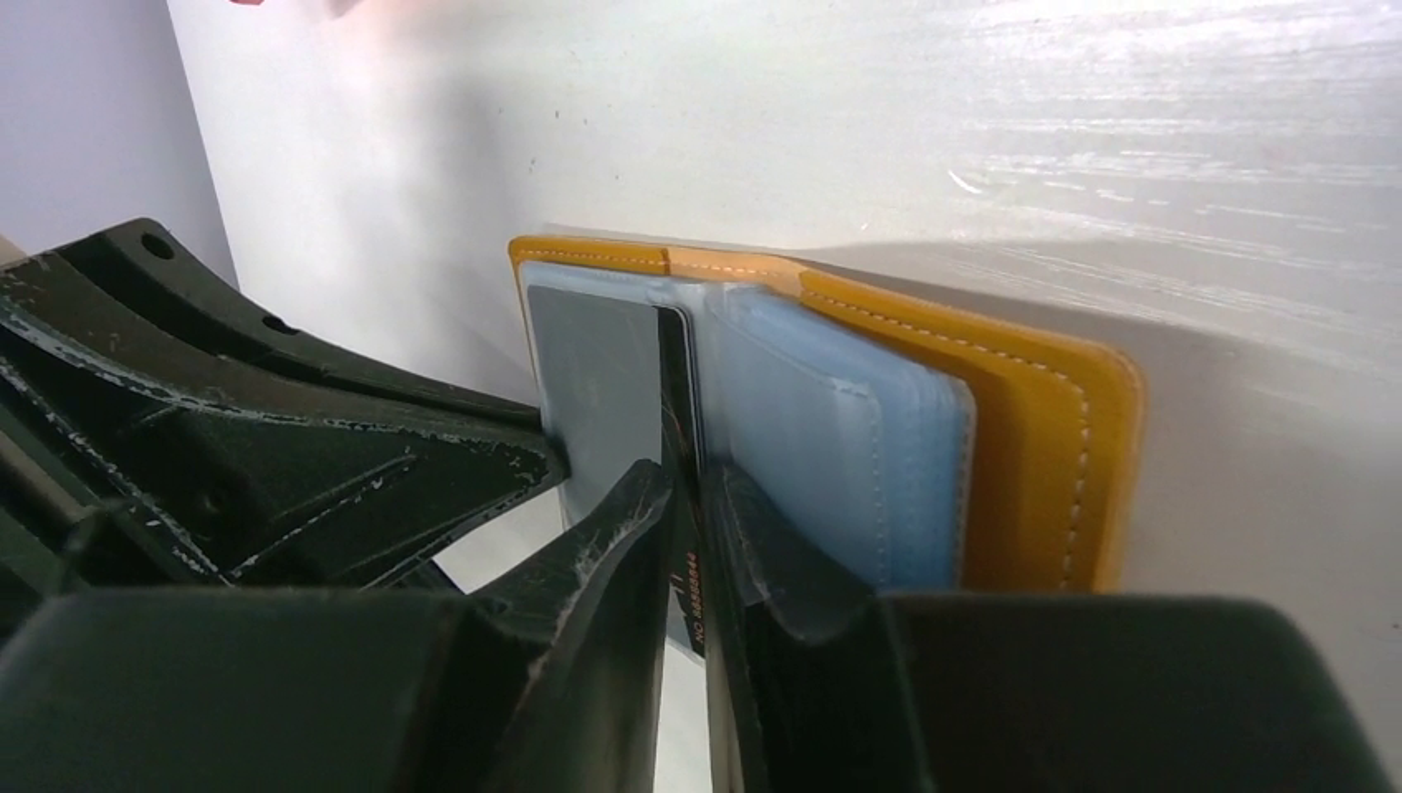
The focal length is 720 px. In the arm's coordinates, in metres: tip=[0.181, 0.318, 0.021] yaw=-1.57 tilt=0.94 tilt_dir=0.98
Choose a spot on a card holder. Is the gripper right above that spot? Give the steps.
Card holder: at (1053, 384)
Going straight down, the gripper lands at: (688, 478)
Offset right in the image ≈ 0.065 m
Offset up in the image ≈ 0.040 m
Image right, in the arm's axes = (cos(yaw), sin(yaw)) = (cos(-1.57), sin(-1.57)) = (0.001, -1.000)
Image up, in the arm's axes = (-sin(yaw), cos(yaw)) = (1.000, 0.001)
Move = offset right × image right + offset up × image up = 0.065 × (0.001, -1.000) + 0.040 × (1.000, 0.001) = (0.040, -0.065) m
Goal = tip + move = (0.181, 0.318) + (0.040, -0.065) = (0.221, 0.253) m
Distance to move = √(0.040² + (-0.065)²) = 0.076 m
Lined up (within 0.02 m)? 0.076 ≥ 0.02, so no
